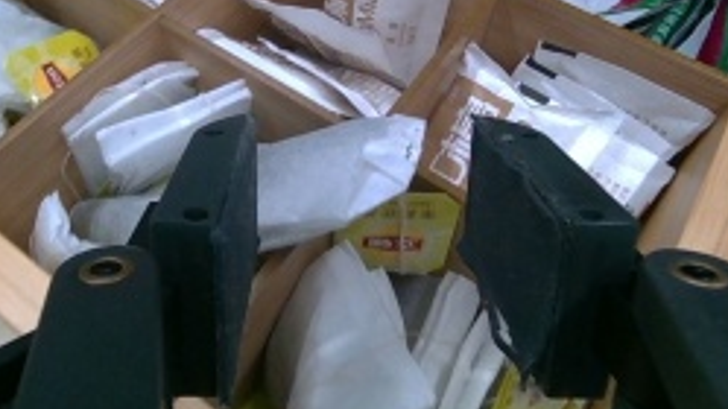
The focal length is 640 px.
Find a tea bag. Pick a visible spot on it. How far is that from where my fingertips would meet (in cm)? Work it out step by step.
Where the fingertips would meet: at (367, 179), depth ≈ 11.4 cm
Tea bag: at (331, 173), depth ≈ 12.3 cm
Ahead = object depth − fingertip depth = 12.3 − 11.4 = 0.9 cm
Right of the fingertips ≈ -0.6 cm
Down from the fingertips ≈ 0.0 cm
Distance = √(ahead² + right² + down²) = √(0.9² + (-0.6)² + 0.0²) = 1.1 cm
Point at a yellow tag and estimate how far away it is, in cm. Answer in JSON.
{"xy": [42, 65], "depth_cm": 17.7}
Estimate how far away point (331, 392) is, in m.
0.132
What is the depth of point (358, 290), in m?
0.144
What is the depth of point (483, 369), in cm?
15.3
